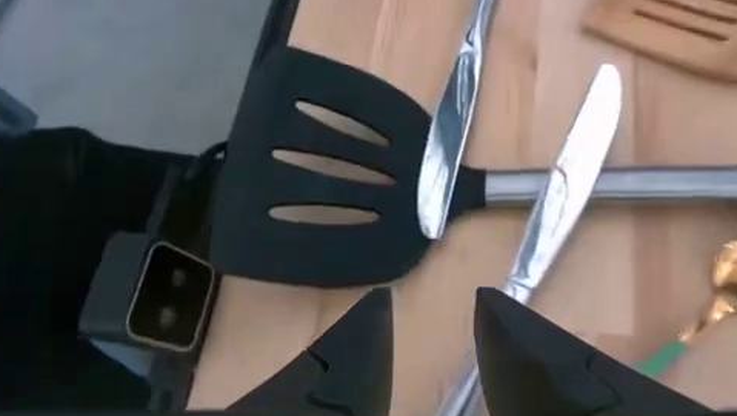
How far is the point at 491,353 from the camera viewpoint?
0.091 metres

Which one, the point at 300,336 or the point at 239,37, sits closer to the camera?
the point at 300,336

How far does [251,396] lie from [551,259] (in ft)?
0.554

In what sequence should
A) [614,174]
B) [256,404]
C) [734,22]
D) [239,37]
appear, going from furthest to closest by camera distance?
[239,37] → [734,22] → [614,174] → [256,404]

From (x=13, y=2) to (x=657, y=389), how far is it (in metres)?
2.468

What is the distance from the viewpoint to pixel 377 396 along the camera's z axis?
0.074 meters

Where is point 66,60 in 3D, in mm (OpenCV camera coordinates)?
(-1010, -492, 1726)

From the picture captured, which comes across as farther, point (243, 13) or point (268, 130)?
point (243, 13)

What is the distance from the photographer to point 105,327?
20.4 centimetres

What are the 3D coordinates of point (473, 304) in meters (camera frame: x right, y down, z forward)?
(0.047, 0.043, 0.219)

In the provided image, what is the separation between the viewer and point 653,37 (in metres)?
0.241

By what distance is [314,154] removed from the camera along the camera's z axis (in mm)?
237

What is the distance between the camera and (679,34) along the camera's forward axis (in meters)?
0.237

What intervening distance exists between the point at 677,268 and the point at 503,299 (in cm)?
14.7

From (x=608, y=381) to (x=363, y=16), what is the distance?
0.280m

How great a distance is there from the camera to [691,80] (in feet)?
0.757

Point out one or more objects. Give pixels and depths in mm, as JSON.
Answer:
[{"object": "silver table knife", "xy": [560, 173], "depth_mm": 214}, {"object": "green handle", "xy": [663, 359], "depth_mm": 189}]

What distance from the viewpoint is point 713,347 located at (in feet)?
0.611
